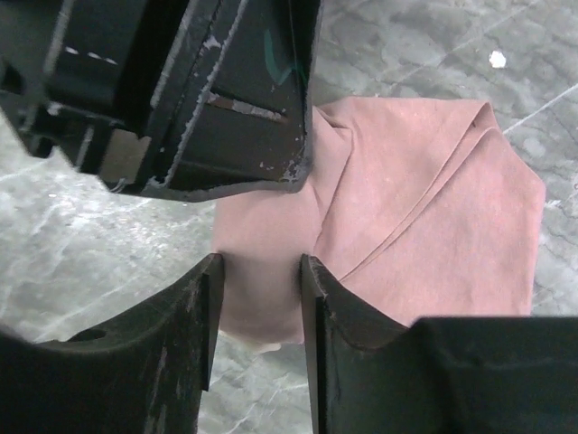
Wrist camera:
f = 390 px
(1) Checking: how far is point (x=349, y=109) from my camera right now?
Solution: 160 mm.
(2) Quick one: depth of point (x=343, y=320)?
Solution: 84 mm.
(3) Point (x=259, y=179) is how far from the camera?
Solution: 121 mm.
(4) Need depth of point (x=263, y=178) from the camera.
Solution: 123 mm.
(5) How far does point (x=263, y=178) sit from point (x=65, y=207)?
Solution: 101 mm.
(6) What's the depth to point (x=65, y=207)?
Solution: 168 mm.
